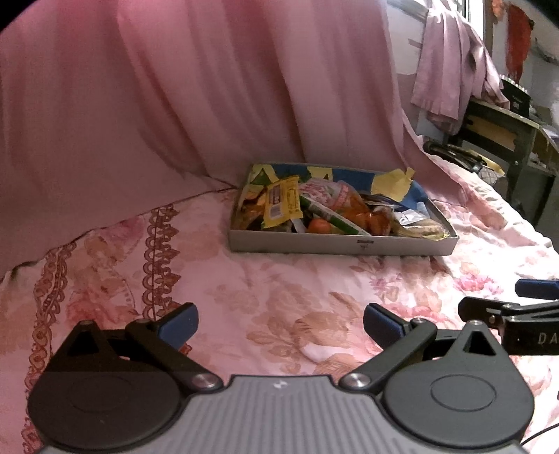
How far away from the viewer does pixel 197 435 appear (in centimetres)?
3.8

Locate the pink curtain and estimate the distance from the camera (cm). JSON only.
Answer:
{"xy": [174, 104], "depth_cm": 39.8}

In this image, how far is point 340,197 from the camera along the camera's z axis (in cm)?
36.9

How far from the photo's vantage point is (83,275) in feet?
0.883

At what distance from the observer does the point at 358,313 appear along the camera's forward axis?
0.929 ft

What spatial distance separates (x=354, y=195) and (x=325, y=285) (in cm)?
15.4

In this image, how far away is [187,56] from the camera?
13.93 inches

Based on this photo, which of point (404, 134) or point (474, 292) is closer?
point (474, 292)

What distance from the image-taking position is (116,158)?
1.398 ft

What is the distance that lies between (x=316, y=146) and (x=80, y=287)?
52.8 centimetres

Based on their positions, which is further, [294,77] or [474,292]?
[294,77]

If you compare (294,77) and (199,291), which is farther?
(294,77)

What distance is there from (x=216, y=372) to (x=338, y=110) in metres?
0.541

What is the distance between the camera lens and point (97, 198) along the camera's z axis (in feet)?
1.295

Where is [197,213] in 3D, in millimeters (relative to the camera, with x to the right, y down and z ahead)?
(-139, -49, 413)

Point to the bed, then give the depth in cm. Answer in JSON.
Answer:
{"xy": [279, 286], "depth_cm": 30.9}

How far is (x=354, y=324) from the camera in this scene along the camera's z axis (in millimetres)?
271

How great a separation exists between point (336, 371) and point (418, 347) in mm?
171

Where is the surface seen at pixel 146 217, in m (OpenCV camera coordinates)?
(-0.221, -0.042, 0.383)
